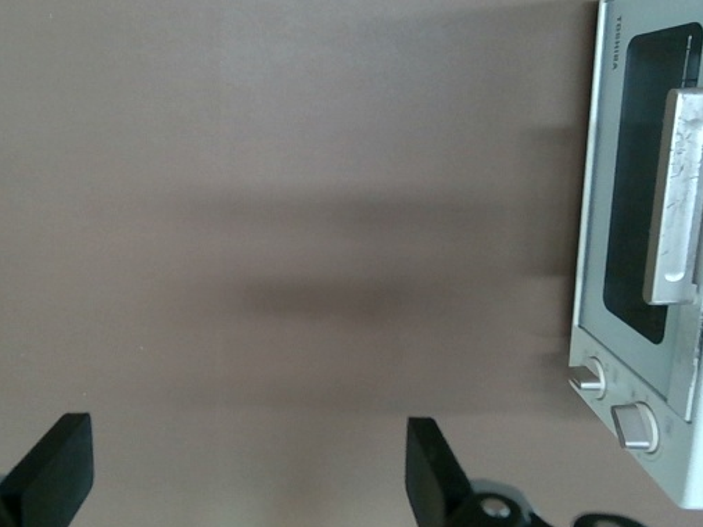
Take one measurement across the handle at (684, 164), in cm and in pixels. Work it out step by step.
True size ≈ 13.4 cm
Edge pixels: (663, 305), (697, 87)
Size in pixels = sqrt((697 - 663)^2 + (305 - 87)^2) = 221 px
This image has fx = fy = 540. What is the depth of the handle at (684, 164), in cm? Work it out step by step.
Depth = focal length * true size / size in pixels = 540 * 13.4 / 221 = 32.7 cm
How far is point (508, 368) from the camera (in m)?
0.56
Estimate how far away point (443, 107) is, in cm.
49.9
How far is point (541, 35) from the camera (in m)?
0.48
